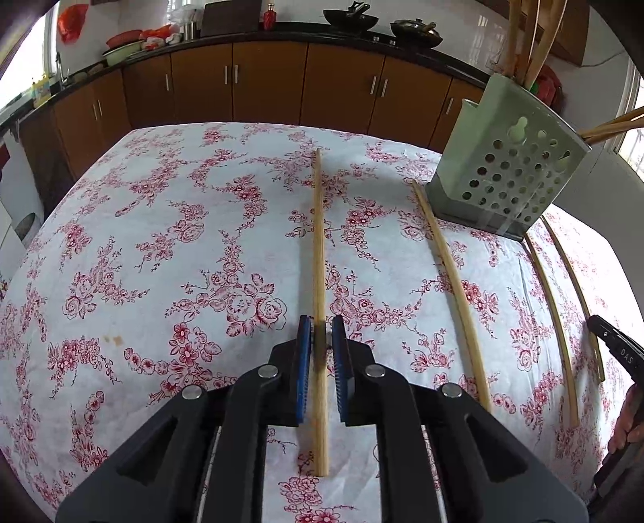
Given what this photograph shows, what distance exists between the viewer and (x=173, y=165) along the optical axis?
0.206 m

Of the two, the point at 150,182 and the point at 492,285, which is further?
the point at 150,182

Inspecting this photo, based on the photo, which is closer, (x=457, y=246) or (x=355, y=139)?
(x=457, y=246)

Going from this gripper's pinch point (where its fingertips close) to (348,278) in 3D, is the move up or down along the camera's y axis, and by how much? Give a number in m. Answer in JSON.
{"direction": "up", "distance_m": 0.024}

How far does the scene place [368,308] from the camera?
141 mm

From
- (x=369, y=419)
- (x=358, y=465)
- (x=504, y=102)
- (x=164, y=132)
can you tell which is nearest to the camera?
(x=369, y=419)

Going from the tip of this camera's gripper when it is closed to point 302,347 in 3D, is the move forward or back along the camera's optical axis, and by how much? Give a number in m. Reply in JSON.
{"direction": "back", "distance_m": 0.039}

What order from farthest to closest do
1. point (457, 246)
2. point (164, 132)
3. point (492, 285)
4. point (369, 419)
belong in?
point (164, 132), point (457, 246), point (492, 285), point (369, 419)

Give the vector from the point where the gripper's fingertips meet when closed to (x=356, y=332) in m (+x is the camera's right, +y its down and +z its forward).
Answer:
(0.019, 0.004, 0.001)

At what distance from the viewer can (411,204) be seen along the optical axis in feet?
0.695

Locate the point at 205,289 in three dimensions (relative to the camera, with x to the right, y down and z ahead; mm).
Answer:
(-67, 16, 134)

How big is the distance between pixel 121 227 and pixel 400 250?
220mm

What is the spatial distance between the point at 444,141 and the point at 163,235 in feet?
4.928

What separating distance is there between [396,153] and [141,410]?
33.0cm

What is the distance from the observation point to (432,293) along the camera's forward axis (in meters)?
0.154

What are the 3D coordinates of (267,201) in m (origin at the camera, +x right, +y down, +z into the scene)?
(-0.042, -0.047, 0.187)

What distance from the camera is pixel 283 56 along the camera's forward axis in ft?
2.896

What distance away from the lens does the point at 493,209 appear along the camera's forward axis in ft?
0.626

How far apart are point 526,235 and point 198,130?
41.5cm

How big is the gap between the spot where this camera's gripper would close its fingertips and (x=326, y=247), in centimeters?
5.7

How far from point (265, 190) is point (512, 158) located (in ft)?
0.685

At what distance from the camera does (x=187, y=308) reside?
12.4 centimetres

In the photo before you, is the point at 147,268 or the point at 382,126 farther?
the point at 382,126

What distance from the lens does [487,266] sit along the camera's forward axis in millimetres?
179

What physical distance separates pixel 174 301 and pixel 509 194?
275 millimetres

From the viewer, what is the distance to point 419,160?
10.60 inches

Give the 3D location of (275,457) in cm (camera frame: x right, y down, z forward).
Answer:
(-2.1, 8.9, 8.5)
